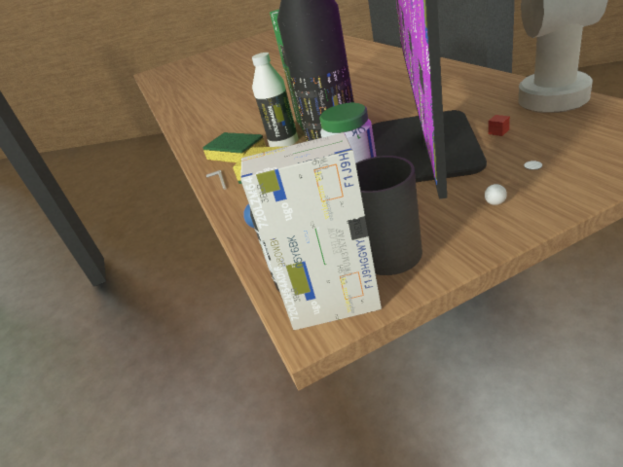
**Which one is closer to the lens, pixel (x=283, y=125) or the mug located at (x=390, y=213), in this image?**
the mug located at (x=390, y=213)

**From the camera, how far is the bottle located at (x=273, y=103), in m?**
0.803 meters

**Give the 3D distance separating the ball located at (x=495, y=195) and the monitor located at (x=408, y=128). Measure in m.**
0.269 meters

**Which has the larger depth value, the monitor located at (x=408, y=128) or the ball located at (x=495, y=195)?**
the monitor

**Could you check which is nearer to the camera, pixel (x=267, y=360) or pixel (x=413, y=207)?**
pixel (x=413, y=207)

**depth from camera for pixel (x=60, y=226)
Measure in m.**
2.056 meters

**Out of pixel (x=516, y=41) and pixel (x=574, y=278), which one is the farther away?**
pixel (x=516, y=41)

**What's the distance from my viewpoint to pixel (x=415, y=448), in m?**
1.268 meters

